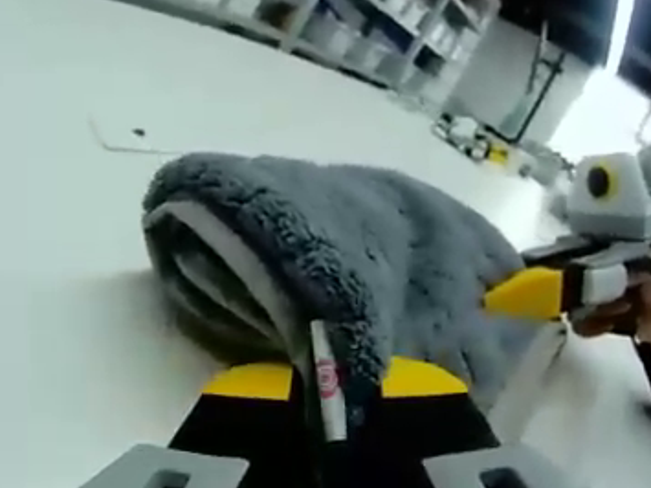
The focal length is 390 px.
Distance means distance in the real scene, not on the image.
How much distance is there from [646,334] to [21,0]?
84.5 centimetres

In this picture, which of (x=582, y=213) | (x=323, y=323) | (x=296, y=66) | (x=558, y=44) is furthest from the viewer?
(x=558, y=44)

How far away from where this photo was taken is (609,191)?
0.765ft

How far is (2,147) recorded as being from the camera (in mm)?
156

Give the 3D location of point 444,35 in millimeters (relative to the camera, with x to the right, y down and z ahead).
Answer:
(1269, -2147, 3529)

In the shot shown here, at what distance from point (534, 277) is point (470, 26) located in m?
4.834

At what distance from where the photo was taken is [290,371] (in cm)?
10.3

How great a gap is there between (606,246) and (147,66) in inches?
19.03

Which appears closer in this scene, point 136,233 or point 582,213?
point 136,233

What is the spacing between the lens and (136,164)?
21.9cm

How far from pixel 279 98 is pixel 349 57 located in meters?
2.864

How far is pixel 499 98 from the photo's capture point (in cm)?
498.8

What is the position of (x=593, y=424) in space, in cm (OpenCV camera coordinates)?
(19.6, 14.4, 21.7)

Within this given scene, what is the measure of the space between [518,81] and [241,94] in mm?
5680

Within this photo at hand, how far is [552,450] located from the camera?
179 millimetres

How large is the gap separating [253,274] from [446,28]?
4.205 metres

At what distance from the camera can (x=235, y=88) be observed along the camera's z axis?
46.0 centimetres

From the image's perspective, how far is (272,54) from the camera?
89.8 cm

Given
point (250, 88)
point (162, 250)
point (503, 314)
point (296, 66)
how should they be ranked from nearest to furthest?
1. point (162, 250)
2. point (503, 314)
3. point (250, 88)
4. point (296, 66)

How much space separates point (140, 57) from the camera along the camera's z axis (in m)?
0.384

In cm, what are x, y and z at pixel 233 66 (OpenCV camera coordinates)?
(-14.8, -27.9, 56.4)

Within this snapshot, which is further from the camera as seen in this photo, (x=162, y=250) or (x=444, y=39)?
(x=444, y=39)

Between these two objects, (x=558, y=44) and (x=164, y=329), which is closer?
(x=164, y=329)
